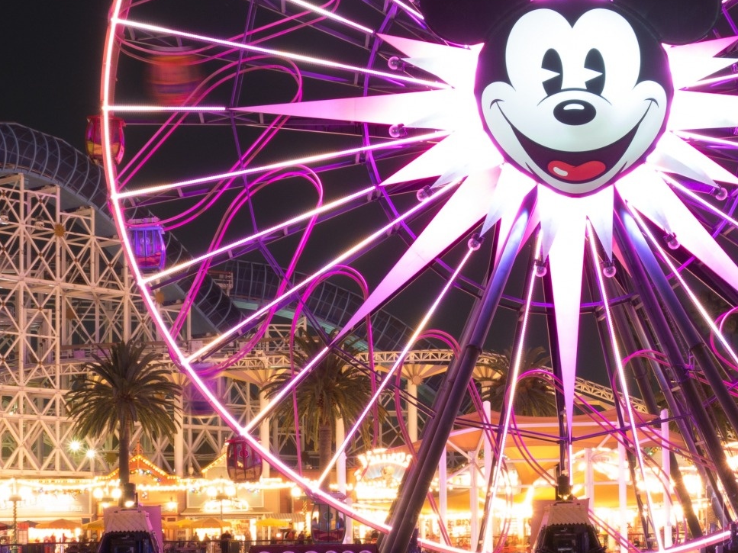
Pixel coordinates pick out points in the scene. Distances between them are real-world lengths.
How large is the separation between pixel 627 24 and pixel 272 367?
4823cm

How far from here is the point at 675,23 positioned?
2732 cm

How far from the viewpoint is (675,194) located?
96.0 feet

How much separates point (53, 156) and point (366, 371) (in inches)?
631

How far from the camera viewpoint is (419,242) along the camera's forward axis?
28.7 meters

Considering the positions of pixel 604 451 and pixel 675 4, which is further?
pixel 604 451

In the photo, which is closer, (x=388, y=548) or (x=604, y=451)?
(x=388, y=548)

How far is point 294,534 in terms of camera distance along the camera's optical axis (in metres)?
63.1

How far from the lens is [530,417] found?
47.7 meters

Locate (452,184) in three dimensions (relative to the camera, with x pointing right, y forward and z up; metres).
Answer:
(1.48, 29.11, 1.62)

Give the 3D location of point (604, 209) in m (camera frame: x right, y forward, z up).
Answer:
(4.16, 29.25, 1.19)

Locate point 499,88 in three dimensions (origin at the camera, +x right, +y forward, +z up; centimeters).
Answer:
(211, 2678, 304)

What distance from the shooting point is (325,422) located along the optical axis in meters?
68.8

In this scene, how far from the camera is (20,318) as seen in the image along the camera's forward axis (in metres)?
70.4

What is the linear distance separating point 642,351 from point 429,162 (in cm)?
639

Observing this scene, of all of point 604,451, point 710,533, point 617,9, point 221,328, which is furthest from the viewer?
point 221,328

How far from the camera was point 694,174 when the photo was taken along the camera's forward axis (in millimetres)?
28422

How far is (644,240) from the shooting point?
29703 millimetres

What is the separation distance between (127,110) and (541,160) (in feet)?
27.3

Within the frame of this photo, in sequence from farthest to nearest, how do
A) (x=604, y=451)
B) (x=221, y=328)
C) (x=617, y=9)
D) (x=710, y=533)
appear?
(x=221, y=328)
(x=604, y=451)
(x=710, y=533)
(x=617, y=9)

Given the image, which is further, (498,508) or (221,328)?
(221,328)

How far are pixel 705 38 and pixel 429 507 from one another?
39.2m

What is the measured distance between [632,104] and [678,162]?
2.22 metres
